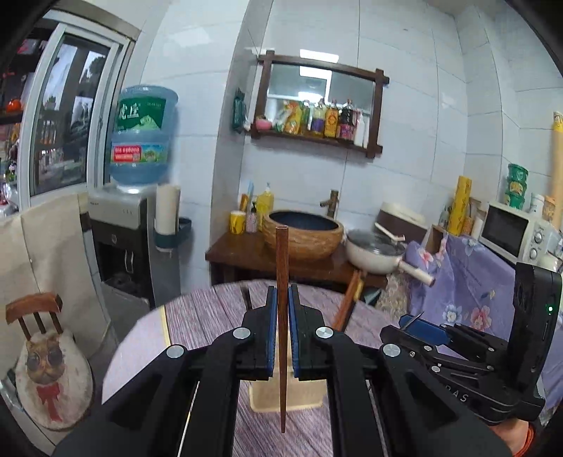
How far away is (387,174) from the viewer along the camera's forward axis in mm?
1134

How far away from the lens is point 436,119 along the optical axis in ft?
3.185

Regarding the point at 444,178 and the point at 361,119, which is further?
the point at 444,178

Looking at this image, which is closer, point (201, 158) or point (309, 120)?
point (201, 158)

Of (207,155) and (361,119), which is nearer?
(207,155)

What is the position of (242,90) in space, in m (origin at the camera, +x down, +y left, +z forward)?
(-0.723, 0.196, 0.881)

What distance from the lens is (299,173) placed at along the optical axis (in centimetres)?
117.8

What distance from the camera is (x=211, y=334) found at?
1.467ft

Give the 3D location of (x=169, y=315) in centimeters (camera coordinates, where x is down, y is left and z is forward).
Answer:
(20.1, 28.6, 46.9)

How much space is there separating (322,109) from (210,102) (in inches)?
23.14

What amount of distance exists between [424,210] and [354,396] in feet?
4.791

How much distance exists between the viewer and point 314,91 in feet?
3.345

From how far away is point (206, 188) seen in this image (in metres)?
0.841

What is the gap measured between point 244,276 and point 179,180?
50.7cm

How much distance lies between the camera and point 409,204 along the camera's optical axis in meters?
1.175

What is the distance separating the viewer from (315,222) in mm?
1120

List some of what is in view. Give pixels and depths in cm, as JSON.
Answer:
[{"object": "purple striped table", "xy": [211, 316], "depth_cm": 50.4}, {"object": "sink bowl", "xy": [303, 239], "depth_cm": 84.3}, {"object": "cream holder", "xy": [267, 397], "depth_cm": 26.6}]

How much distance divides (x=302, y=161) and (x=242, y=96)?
0.488 meters
